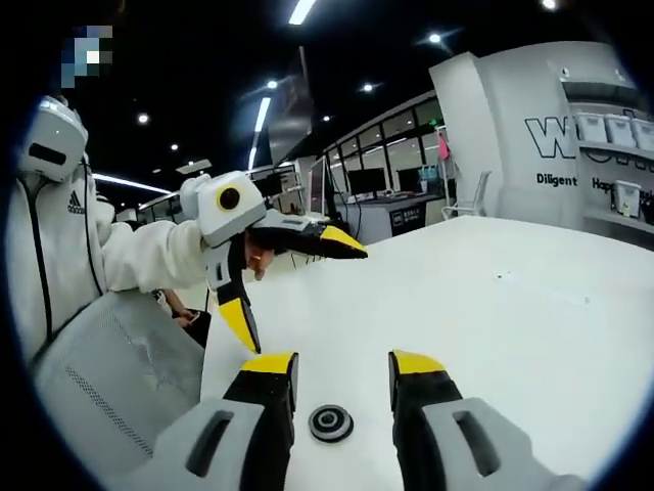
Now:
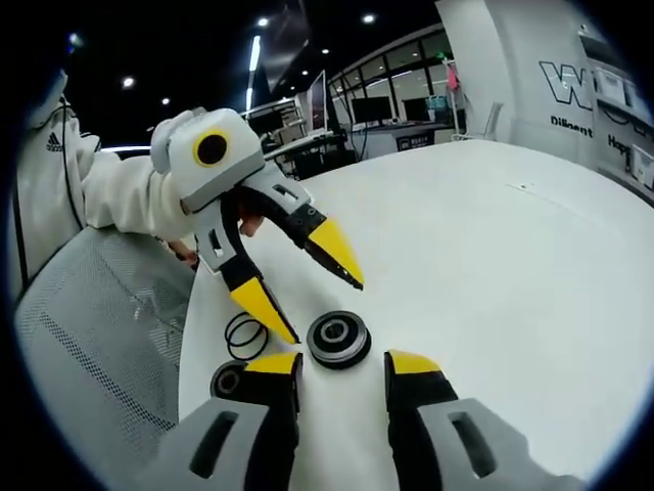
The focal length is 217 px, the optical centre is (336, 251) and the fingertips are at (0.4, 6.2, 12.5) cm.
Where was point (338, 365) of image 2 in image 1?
[330, 440]
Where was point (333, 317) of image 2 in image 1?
[327, 409]
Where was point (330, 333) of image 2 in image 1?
[324, 421]
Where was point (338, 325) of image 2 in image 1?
[330, 416]
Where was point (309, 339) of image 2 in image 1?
[309, 422]
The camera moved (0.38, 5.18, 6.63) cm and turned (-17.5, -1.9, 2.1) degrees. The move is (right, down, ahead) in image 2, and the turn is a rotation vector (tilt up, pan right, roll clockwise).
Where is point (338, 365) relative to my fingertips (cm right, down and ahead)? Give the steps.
Match in image 1: (330, 440)
Lens distortion: too large to triangulate
Estimated depth ≈ 12.7 cm
Right of the camera ≈ 0.1 cm
Down from the camera ≈ 7.4 cm
From the fingertips = (right, down, depth) − fingertips = (0.1, 7.4, 12.7) − (0.4, 6.2, 12.5) = (-0.3, 1.2, 0.2) cm
Between the fingers? maybe
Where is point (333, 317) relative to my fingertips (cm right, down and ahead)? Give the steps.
Match in image 1: (327, 409)
Lens distortion: too large to triangulate
Estimated depth ≈ 15.0 cm
Right of the camera = (x − centre x) × depth / focal length = (333 − 336) × 15.0 / 217 = -0.2 cm
Down from the camera = (y − centre y) × depth / focal length = (317 − 251) × 15.0 / 217 = 4.6 cm
From the fingertips = (right, down, depth) − fingertips = (-0.2, 4.6, 15.0) − (0.4, 6.2, 12.5) = (-0.6, -1.6, 2.5) cm
Between the fingers? no
